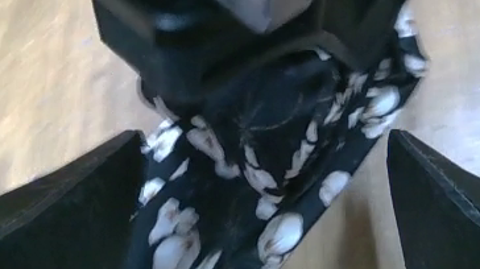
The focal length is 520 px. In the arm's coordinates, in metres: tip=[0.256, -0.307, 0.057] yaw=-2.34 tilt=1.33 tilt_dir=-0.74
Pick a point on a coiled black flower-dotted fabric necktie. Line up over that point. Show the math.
Coiled black flower-dotted fabric necktie: at (234, 195)
Where the gripper would land: (263, 142)
Gap right in the picture ≈ -0.014 m
Gap up in the picture ≈ -0.009 m
Picture right, in the arm's axes = (cos(yaw), sin(yaw)) = (cos(-2.34), sin(-2.34)) = (-0.696, -0.718)
Picture up, in the arm's axes = (-sin(yaw), cos(yaw)) = (0.718, -0.696)
Move = gap right * picture right + gap up * picture up = -0.014 * (-0.696, -0.718) + (-0.009) * (0.718, -0.696) = (0.003, 0.016) m
Target = tip + move = (0.256, -0.307) + (0.003, 0.016) = (0.259, -0.291) m
Distance to move = sqrt(0.003^2 + 0.016^2) = 0.016 m
Lined up already (within 0.02 m)? 0.016 < 0.02, so yes
